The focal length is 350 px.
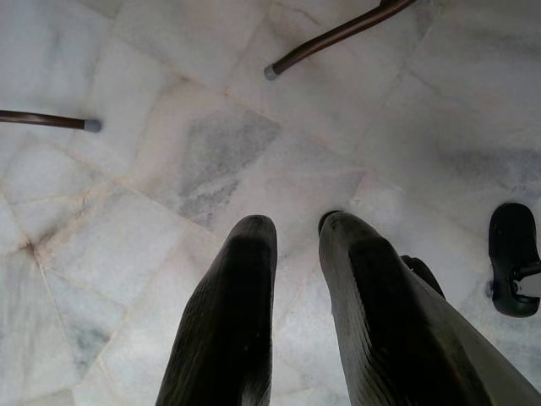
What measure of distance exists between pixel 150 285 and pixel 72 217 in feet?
0.769

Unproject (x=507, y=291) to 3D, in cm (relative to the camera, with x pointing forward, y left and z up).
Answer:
(60.6, -41.5, -15.7)

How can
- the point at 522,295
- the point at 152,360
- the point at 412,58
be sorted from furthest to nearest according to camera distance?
the point at 152,360, the point at 412,58, the point at 522,295

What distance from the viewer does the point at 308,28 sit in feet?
2.231

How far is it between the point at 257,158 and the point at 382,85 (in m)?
0.282

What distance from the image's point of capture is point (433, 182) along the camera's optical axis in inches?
25.35

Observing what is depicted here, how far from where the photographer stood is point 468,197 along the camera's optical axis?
2.087ft

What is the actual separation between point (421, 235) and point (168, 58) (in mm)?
623

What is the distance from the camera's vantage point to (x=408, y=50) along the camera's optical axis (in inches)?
26.01

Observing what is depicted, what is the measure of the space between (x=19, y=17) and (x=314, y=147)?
77.6cm

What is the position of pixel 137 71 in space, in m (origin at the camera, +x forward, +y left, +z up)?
(0.740, 0.293, 0.283)

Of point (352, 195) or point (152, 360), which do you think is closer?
point (352, 195)

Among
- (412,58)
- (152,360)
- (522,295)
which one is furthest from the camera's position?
(152,360)

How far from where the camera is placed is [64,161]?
762 millimetres

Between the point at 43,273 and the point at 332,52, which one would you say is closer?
the point at 332,52

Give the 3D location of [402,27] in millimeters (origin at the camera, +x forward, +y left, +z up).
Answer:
(662, -250, 338)

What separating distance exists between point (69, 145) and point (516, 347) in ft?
3.237

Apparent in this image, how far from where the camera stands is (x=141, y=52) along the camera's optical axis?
2.424 ft

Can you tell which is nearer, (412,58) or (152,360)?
(412,58)

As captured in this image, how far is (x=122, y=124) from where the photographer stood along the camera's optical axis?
0.738 m

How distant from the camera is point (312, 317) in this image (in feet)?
2.218

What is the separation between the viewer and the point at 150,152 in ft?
2.380

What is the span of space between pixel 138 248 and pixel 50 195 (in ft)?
0.791
